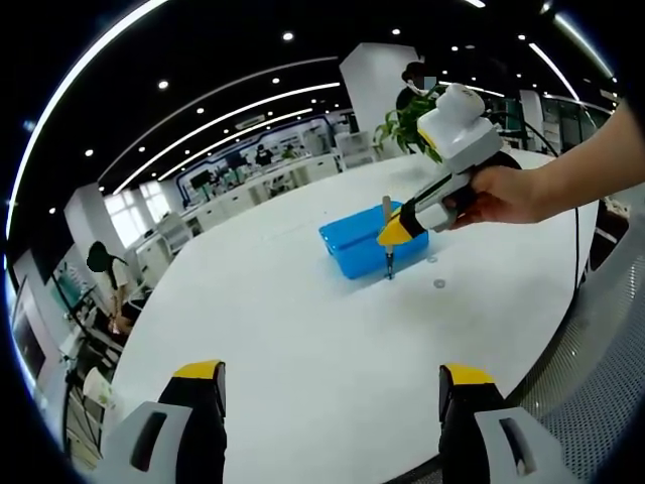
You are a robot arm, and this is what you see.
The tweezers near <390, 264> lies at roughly 28 cm from the camera.
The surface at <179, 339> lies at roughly 31 cm from the camera.
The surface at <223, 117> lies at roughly 342 cm from the camera.
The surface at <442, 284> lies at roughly 26 cm from the camera.
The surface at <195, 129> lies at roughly 330 cm from the camera.
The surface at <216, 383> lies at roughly 7 cm from the camera.
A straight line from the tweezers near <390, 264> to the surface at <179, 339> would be 40 cm long.
